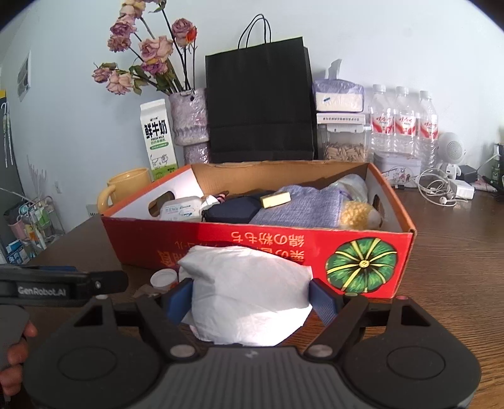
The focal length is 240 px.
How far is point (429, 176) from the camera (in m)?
0.425
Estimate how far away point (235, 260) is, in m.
0.138
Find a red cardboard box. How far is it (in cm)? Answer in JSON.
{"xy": [268, 245], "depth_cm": 18.5}
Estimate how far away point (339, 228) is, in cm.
18.6
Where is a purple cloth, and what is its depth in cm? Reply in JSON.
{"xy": [302, 208], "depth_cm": 23.3}
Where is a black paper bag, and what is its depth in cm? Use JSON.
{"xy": [260, 104], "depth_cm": 47.4}
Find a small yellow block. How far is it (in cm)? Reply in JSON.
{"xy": [275, 199], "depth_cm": 25.7}
